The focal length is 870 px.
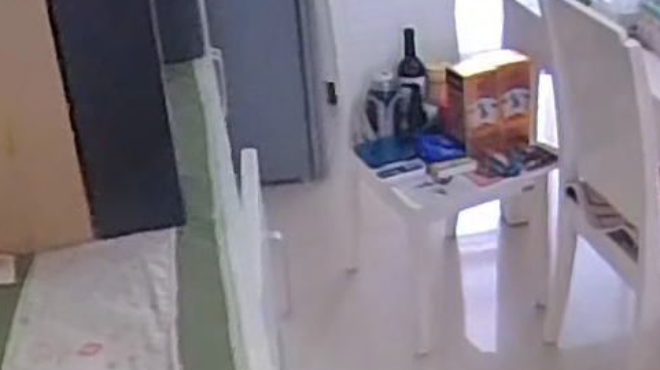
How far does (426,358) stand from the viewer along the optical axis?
7.245 ft

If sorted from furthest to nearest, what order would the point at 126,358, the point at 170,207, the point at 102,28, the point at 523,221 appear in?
the point at 523,221, the point at 170,207, the point at 102,28, the point at 126,358

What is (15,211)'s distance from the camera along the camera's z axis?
1.03 m

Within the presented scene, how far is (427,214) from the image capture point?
6.839 feet

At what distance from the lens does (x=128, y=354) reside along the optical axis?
0.89m

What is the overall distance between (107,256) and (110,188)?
0.269ft

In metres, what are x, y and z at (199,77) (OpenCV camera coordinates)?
(-0.238, -0.199, 1.613)

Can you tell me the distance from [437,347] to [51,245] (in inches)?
54.49

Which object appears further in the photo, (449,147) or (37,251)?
(449,147)

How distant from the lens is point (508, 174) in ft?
6.93

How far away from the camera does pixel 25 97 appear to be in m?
0.98

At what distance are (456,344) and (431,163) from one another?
491 millimetres

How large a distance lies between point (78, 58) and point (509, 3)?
1.60 meters

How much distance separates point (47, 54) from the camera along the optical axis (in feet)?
3.18

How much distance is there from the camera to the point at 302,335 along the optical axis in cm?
218.3

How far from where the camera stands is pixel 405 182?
6.978 feet

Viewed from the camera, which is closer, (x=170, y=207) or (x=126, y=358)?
(x=126, y=358)

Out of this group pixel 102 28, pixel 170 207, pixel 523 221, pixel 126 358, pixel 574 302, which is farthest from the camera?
pixel 523 221

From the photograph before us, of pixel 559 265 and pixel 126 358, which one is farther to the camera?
pixel 559 265

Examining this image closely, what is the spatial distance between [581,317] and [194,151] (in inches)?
49.54

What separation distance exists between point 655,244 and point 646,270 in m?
0.06

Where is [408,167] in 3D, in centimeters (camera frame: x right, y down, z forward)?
(19.3, -4.2, 214.2)

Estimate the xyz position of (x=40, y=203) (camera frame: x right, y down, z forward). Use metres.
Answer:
(-0.331, 0.020, 1.034)
